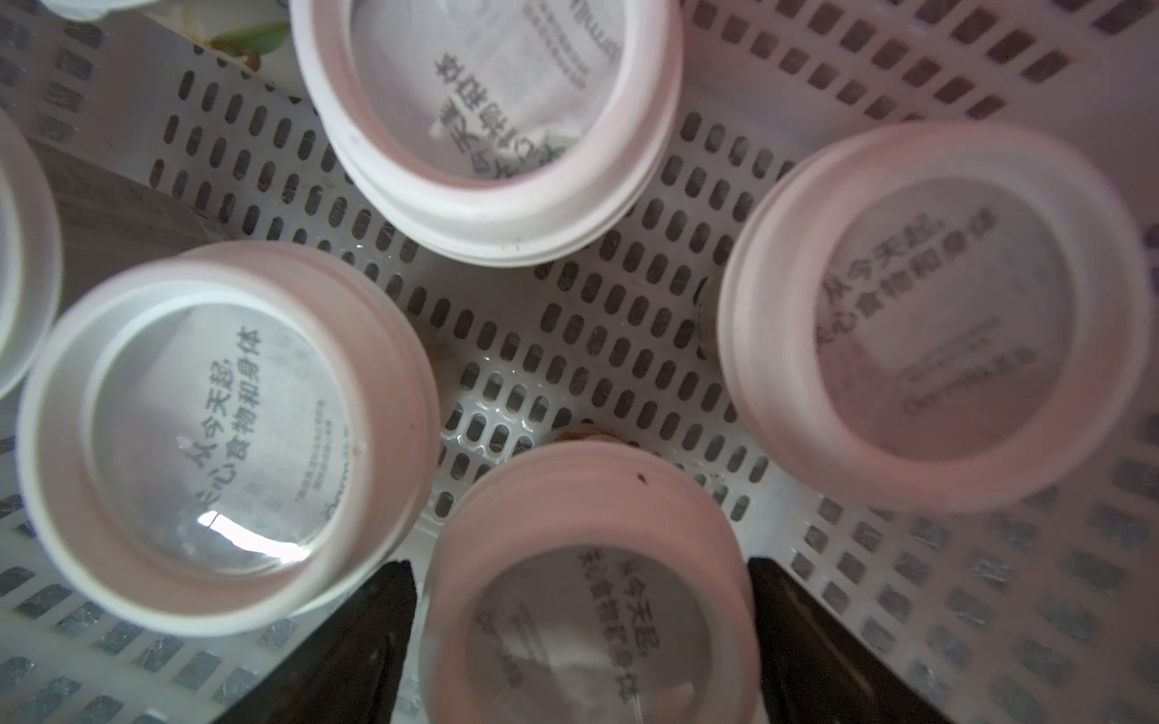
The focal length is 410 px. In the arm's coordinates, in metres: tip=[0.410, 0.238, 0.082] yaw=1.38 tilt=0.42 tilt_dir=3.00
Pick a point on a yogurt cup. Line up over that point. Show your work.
Yogurt cup: pixel (597, 596)
Spot straight below the gripper: (575, 586)
Offset right in the image ~ 0.005 m
Offset up in the image ~ 0.007 m (measured in the arm's xy plane; from this camera angle, the point appears below the landing spot)
Image right, in the arm's axes = (cos(yaw), sin(yaw)) = (cos(1.38), sin(1.38)) = (0.190, 0.982)
Image up, in the arm's axes = (-sin(yaw), cos(yaw)) = (-0.982, 0.190)
Move = offset right * image right + offset up * image up = 0.005 * (0.190, 0.982) + 0.007 * (-0.982, 0.190) = (-0.006, 0.006) m
Target = tip + move = (0.410, 0.238) + (-0.006, 0.006) = (0.404, 0.244) m
Distance to move = sqrt((-0.006)**2 + 0.006**2) = 0.008 m
Lined up before moving (within 0.02 m)? 0.008 < 0.02, so yes
